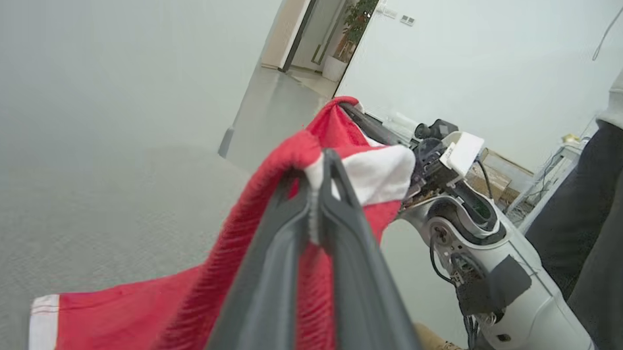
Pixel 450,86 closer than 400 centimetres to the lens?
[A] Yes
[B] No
[A] Yes
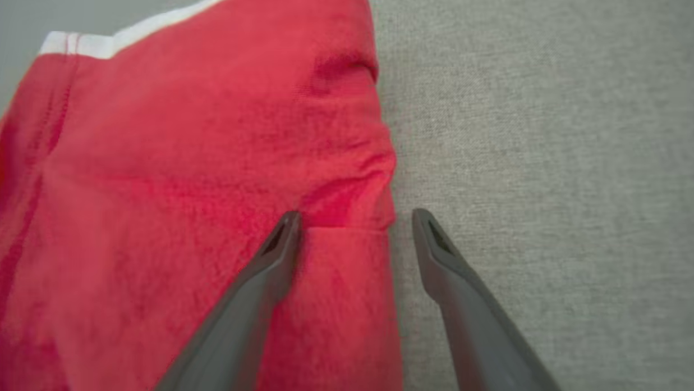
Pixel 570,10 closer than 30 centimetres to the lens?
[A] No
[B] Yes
[B] Yes
